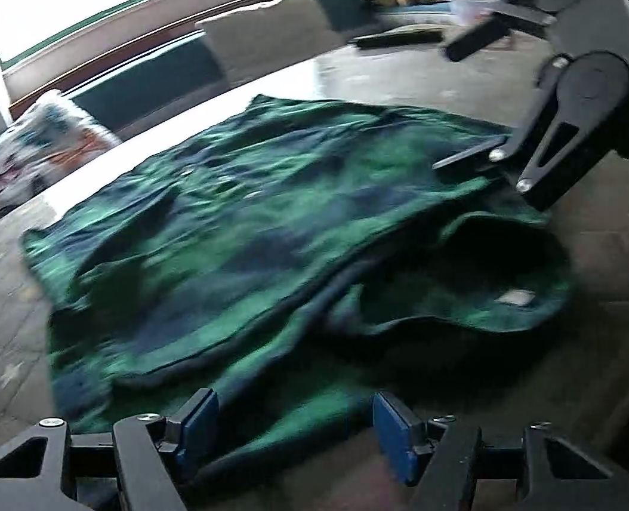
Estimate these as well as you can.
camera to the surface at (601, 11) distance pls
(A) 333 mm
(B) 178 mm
(B)
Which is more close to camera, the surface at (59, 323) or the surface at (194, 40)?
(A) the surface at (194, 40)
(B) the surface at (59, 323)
(B)
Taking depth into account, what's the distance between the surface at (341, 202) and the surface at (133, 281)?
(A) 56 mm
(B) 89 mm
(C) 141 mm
(C)
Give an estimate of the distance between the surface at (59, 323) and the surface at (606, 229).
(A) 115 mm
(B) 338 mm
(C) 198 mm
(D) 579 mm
(B)
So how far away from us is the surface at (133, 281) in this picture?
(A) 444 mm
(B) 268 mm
(B)
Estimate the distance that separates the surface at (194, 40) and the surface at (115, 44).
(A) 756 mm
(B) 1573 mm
(A)
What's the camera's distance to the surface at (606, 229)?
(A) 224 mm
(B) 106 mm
(A)
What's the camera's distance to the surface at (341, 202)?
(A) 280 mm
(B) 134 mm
(A)
